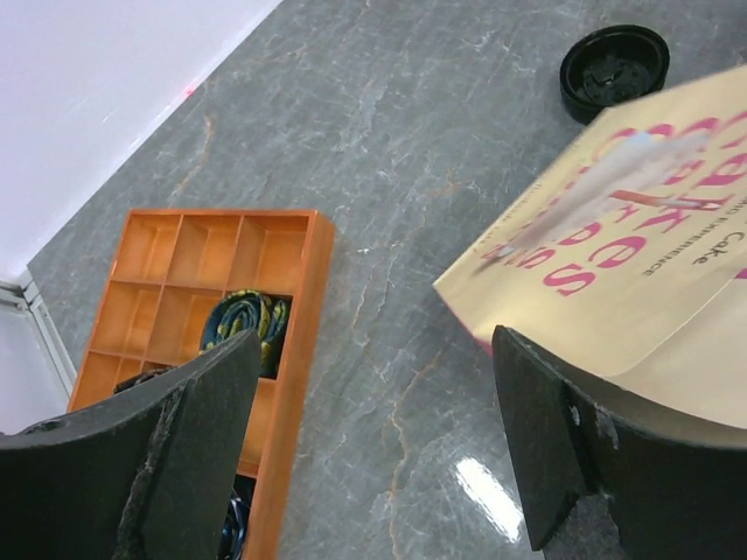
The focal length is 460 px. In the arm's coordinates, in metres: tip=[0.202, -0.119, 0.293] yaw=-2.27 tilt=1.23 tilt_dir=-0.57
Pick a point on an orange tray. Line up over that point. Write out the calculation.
Orange tray: pixel (180, 259)
Where the gripper would land: (485, 400)
Offset right in the picture ≈ -0.327 m
Offset up in the picture ≈ 0.163 m
Picture right, in the arm's axes = (cos(yaw), sin(yaw)) = (cos(-2.27), sin(-2.27)) = (-0.644, -0.765)
Picture up, in the arm's axes = (-sin(yaw), cos(yaw)) = (0.765, -0.644)
Move = offset right × picture right + offset up × picture up = -0.327 × (-0.644, -0.765) + 0.163 × (0.765, -0.644) = (0.335, 0.145) m
New position = tip + move = (0.202, -0.119) + (0.335, 0.145) = (0.537, 0.026) m
Length of the move = √(0.335² + 0.145²) = 0.365 m
Lined up already (within 0.02 m)? 0.365 ≥ 0.02, so no
